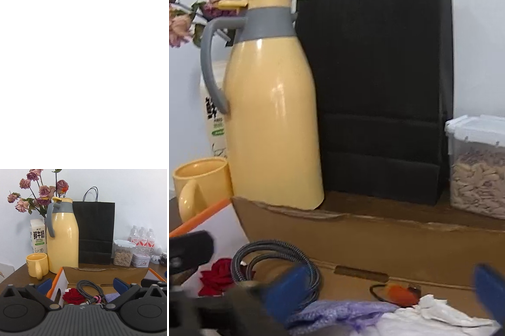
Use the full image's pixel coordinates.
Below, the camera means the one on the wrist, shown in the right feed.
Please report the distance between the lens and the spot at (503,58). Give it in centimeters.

Estimated at 46 cm.

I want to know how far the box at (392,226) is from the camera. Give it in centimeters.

The depth is 29 cm.

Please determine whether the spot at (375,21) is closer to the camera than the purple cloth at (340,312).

no

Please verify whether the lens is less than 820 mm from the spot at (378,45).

yes

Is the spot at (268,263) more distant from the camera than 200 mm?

yes

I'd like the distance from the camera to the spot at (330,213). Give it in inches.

12 in, roughly.

